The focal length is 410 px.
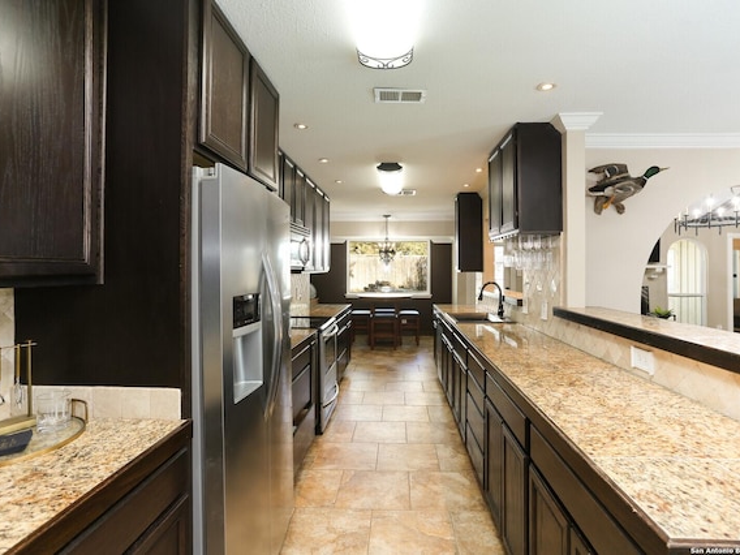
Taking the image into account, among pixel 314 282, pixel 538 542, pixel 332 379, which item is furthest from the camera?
pixel 314 282

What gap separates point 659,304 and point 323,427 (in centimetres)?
638

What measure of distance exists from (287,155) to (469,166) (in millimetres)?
1824

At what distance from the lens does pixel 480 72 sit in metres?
2.15

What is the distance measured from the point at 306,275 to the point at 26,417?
4.76 meters

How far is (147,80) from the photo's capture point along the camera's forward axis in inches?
56.8

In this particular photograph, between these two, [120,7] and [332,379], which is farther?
[332,379]

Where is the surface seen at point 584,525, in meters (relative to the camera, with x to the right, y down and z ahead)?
(0.58, 0.67, 1.07)

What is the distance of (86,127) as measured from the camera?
135 centimetres

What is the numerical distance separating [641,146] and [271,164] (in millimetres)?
2857

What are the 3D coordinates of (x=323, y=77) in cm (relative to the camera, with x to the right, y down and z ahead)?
(-25, -110, 226)

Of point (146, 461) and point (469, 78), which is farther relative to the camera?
point (469, 78)

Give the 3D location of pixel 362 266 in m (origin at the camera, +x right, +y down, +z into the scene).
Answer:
(-0.14, -0.24, 8.90)

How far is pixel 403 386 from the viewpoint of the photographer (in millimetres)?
5010

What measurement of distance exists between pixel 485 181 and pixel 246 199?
395cm

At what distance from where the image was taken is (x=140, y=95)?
1.44 metres

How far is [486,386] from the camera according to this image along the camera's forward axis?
2294 mm

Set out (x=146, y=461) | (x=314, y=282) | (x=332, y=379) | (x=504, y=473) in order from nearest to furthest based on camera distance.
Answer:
(x=146, y=461), (x=504, y=473), (x=332, y=379), (x=314, y=282)

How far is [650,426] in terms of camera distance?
1245 millimetres

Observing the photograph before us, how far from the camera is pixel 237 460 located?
61.6 inches

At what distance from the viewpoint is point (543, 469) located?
139 centimetres

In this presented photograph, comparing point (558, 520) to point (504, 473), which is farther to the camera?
point (504, 473)

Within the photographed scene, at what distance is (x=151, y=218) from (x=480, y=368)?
1.92 metres
